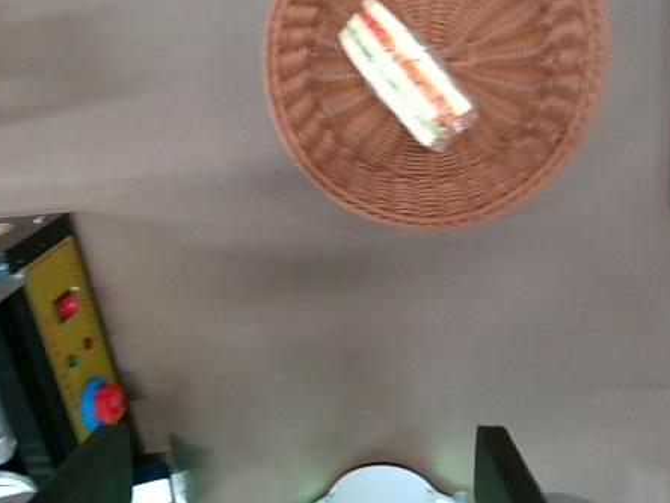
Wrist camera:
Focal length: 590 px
depth of the sandwich at (408, 74)
I need it in millimeters. Answer in JSON.
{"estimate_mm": 462}
Can you tell how far the spot at pixel (412, 192) is from the camera? I need it in millimeters. Answer in JSON.
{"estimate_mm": 572}
Distance from the spot at pixel (291, 197) to the sandwich at (408, 74)? I need it in millimeters. Answer in JSON.
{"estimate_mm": 201}
please estimate depth for the spot at pixel (550, 429)
I need it in millimeters. Answer in JSON.
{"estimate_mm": 696}
